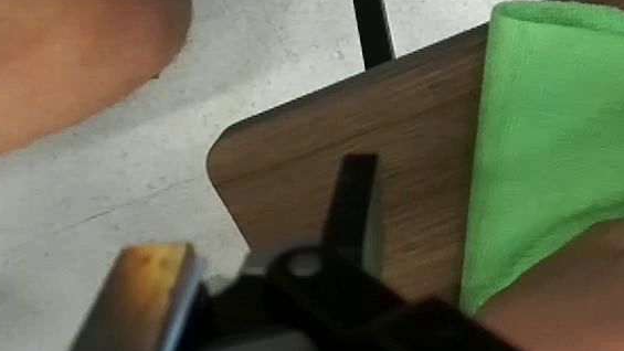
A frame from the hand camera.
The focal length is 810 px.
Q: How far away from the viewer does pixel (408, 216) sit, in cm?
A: approx. 36.8 centimeters
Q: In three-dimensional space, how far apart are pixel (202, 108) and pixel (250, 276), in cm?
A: approx. 104.7 centimeters
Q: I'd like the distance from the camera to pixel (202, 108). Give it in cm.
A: approx. 115.6 centimeters
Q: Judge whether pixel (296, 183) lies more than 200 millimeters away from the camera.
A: yes
